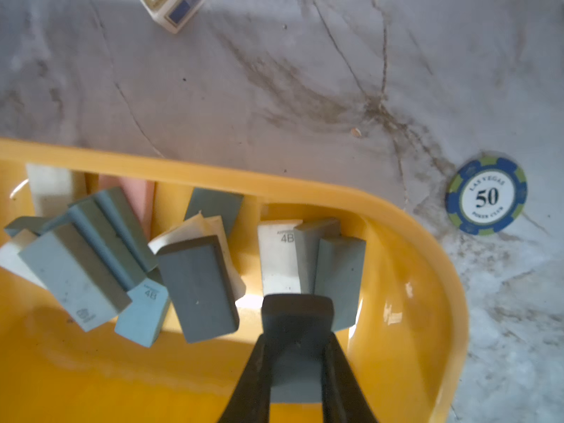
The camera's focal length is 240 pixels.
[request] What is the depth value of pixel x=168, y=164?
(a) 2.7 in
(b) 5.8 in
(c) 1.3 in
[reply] (a)
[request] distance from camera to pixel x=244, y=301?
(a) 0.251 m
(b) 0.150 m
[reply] (b)
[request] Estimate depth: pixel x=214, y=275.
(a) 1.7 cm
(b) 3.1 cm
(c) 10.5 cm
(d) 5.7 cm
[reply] (c)
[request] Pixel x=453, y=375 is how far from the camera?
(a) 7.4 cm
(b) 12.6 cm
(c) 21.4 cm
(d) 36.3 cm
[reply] (a)
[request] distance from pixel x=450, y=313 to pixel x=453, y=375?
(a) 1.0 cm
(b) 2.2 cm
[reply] (b)
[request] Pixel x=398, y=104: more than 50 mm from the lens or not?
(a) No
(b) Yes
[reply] (b)
